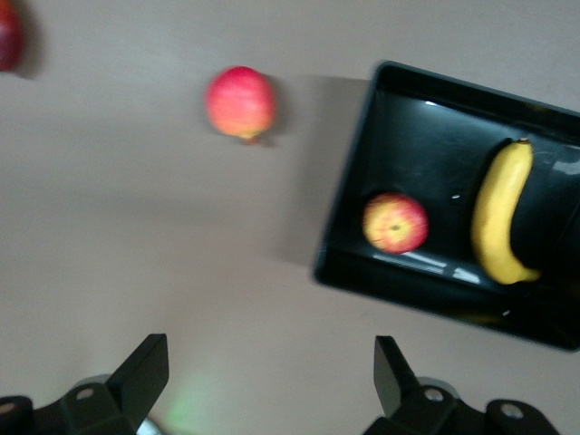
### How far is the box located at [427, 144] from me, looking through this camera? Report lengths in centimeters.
approx. 43.8 cm

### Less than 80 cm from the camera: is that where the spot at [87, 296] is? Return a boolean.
true

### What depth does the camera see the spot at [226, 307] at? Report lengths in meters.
approx. 0.539 m

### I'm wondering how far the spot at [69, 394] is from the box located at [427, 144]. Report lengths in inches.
approx. 17.1 in

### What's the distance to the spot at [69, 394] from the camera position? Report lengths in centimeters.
approx. 10.4 cm

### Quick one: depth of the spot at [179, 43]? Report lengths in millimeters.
approx. 427 mm

